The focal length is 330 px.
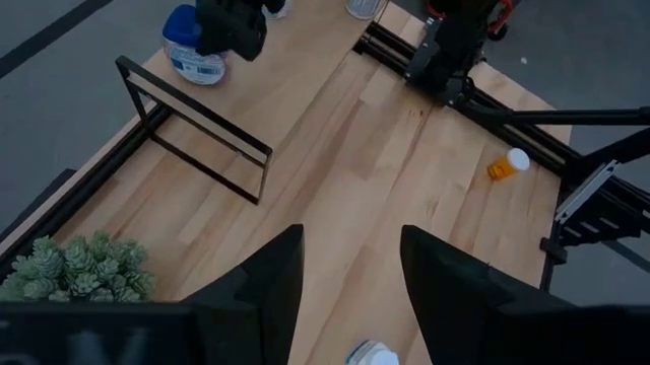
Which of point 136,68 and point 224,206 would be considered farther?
point 224,206

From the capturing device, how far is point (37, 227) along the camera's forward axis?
16.44 inches

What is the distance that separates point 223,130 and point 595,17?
11.526 ft

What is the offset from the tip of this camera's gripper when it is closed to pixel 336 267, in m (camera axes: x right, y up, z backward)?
(0.005, -0.112, -0.417)

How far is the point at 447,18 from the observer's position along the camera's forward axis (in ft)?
1.908

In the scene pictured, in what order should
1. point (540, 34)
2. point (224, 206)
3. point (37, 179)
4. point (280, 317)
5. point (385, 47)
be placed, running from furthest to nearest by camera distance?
point (540, 34) → point (37, 179) → point (385, 47) → point (224, 206) → point (280, 317)

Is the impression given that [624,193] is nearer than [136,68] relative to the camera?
No

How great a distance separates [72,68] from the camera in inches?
56.04

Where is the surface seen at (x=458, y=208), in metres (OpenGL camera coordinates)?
(0.252, -0.044, -0.630)

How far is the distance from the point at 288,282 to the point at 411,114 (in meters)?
0.653

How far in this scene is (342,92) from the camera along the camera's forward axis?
654 mm

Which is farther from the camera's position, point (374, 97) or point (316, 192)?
point (374, 97)

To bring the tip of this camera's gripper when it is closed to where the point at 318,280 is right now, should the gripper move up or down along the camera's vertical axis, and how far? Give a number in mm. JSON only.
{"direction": "down", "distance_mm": 129}

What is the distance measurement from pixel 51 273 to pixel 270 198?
0.291m

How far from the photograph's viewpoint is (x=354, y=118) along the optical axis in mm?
640

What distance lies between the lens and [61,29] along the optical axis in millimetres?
1473

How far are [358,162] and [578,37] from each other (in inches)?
114.21

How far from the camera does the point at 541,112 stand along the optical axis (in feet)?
2.100

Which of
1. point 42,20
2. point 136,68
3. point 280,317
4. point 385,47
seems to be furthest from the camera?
point 42,20

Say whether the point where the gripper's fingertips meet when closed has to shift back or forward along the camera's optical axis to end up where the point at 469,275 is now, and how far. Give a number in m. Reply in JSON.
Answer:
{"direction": "back", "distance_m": 0.039}

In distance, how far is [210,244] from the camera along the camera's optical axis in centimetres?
48.8

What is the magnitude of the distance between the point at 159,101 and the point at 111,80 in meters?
1.350

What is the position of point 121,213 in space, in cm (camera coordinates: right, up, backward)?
(-29.5, -4.0, -46.8)

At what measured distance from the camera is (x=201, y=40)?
324 mm

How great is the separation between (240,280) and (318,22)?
50.6cm

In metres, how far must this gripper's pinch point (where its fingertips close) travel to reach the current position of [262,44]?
0.213

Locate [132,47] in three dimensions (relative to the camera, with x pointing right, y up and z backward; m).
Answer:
(-0.917, 0.653, -1.533)
